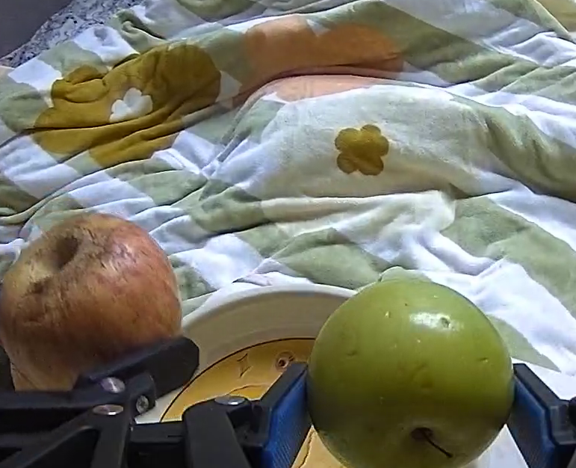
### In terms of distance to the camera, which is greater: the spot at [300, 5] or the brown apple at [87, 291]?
My answer is the spot at [300, 5].

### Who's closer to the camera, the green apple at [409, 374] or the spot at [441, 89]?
The green apple at [409, 374], it seems.

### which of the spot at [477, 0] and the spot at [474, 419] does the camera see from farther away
The spot at [477, 0] sits farther back.

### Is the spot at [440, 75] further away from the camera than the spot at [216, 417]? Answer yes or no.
yes

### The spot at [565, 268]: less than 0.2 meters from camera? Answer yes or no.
no

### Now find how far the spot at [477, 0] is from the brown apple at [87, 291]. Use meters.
Around 0.703 meters, point to point.

